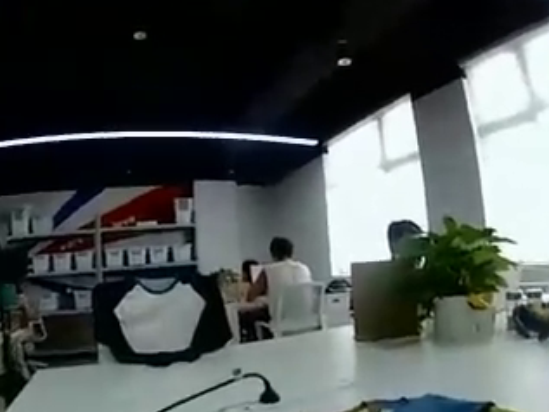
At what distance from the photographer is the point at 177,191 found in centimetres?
555.8

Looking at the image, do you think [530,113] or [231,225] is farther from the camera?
[231,225]

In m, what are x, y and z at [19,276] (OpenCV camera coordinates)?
(-2.593, 0.547, 2.981)

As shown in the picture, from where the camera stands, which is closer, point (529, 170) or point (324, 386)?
point (324, 386)

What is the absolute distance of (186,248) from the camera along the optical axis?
519.0 centimetres

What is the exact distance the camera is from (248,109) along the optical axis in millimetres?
3987

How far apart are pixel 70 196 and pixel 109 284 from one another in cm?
462.0

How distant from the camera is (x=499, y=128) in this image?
8.086 ft

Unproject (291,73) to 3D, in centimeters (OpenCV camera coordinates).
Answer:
(13.8, -125.9, 328.5)

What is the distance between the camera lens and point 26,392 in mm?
649

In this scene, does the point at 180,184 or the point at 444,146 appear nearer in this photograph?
the point at 444,146

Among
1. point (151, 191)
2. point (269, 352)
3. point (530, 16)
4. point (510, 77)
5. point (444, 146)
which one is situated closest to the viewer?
point (269, 352)

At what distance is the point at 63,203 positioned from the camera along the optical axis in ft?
16.061

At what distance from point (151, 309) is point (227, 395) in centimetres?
61.8

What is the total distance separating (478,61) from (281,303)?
2691 mm

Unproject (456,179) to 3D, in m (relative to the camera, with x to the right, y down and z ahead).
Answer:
(1.513, -0.279, 2.809)

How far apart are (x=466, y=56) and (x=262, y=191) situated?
407.4cm

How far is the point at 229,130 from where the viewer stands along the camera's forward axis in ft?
13.467

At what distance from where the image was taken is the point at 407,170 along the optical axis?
11.324ft

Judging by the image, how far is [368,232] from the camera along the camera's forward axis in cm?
399.0

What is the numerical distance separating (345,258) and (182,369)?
3643mm

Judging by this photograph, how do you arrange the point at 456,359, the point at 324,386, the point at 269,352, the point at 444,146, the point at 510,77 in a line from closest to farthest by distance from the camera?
1. the point at 324,386
2. the point at 456,359
3. the point at 269,352
4. the point at 510,77
5. the point at 444,146

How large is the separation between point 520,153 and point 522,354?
7.239ft
